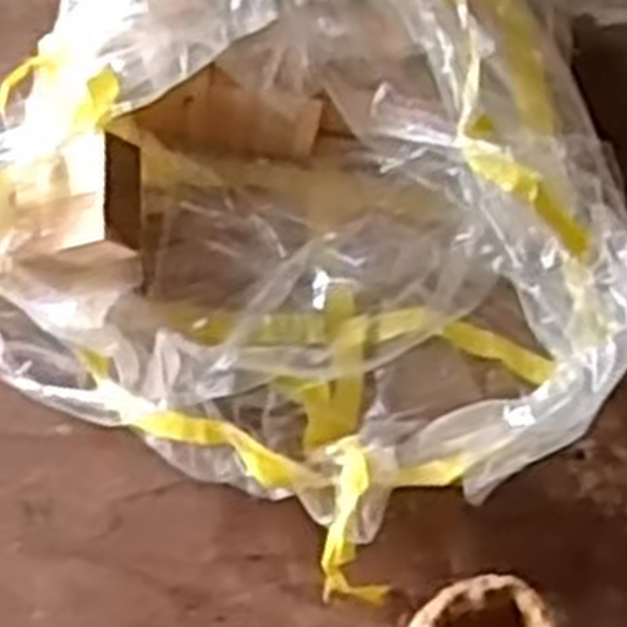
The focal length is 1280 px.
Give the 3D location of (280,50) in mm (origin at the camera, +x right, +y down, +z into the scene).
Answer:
(-17, -133, 641)

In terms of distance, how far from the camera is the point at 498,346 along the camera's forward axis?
678 millimetres

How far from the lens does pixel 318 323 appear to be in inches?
26.07

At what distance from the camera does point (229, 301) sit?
2.142 feet

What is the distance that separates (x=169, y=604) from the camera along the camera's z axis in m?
0.600

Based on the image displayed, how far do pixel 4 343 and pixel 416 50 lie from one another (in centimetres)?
25.2

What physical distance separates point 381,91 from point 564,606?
263 mm

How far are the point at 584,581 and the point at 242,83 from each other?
0.296m

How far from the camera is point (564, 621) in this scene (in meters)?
0.624

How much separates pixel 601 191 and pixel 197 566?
0.266 m

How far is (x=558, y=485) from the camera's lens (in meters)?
0.650

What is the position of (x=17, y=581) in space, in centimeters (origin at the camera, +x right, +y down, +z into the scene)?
(-13.9, 12.6, 59.1)

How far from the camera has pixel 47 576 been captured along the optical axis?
59.4 centimetres

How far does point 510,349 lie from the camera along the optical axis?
2.222 ft

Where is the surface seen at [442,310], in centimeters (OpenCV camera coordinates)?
(6.7, -0.2, 67.6)

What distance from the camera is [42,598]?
58.9 centimetres

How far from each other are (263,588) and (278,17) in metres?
0.277

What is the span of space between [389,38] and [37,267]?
21.0cm
